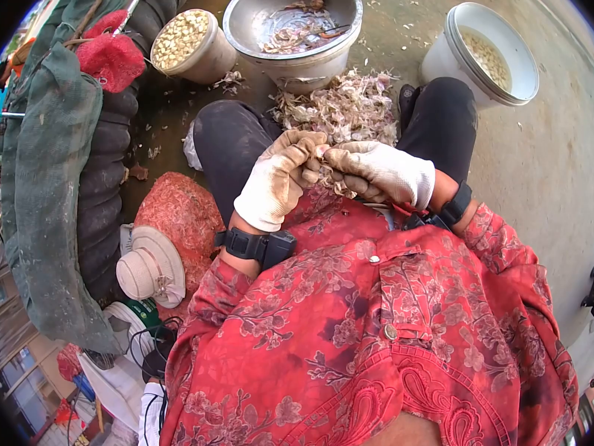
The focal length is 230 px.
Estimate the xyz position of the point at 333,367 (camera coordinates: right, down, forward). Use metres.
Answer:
(0.026, 0.107, 0.143)

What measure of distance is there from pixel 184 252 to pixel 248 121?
1.686ft

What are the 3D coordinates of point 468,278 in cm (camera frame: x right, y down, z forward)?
(17.0, 5.5, 17.5)

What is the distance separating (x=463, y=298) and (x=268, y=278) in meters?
0.202

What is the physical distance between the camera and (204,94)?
0.777 m

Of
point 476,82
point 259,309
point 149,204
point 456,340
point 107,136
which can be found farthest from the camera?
point 149,204

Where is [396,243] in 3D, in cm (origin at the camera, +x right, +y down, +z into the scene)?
(10.2, 2.1, 21.9)

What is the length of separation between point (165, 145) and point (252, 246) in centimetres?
85.1

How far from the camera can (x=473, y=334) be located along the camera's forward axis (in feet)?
0.416

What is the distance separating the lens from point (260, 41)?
17.84 inches

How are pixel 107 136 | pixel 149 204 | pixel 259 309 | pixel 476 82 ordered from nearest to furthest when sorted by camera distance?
pixel 259 309, pixel 476 82, pixel 107 136, pixel 149 204

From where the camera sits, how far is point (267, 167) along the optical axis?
275 mm

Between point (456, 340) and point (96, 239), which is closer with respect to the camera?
point (456, 340)

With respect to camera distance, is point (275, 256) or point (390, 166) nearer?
point (390, 166)

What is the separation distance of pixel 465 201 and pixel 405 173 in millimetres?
86

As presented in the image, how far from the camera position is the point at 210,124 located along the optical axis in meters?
0.327

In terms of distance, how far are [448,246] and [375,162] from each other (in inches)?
4.92

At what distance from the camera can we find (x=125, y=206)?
95.6cm

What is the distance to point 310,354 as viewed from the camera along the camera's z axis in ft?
0.490

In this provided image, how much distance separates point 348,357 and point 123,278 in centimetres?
71.4

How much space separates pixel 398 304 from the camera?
0.507 ft

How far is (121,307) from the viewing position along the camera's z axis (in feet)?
2.316

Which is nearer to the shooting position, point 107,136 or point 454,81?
point 454,81
